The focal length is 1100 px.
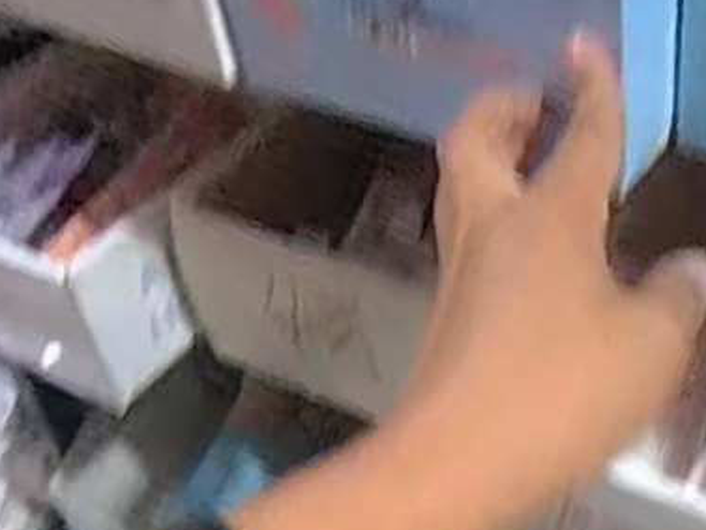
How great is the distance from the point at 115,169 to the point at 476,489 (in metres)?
0.473

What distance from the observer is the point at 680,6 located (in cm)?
35.4

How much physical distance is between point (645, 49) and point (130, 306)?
1.288 ft

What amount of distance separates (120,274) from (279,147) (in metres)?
0.113

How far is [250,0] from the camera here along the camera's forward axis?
44.1cm

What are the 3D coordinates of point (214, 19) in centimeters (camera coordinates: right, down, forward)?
(-5.3, -9.8, 45.3)

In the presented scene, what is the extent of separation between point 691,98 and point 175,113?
38.8 cm

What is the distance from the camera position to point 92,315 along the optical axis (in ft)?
2.159

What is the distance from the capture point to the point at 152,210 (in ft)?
2.112

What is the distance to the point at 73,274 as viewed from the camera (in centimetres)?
63.9

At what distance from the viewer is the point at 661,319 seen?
27.7cm

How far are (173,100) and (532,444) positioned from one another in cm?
47.3

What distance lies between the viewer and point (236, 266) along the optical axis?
25.92 inches

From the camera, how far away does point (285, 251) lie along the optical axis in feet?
2.177

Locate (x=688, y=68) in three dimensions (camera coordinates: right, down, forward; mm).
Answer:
(116, -68, 368)

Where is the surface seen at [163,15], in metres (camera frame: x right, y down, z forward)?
(-0.074, -0.100, 0.461)

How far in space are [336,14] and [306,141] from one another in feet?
0.753

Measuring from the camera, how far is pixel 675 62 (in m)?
0.368
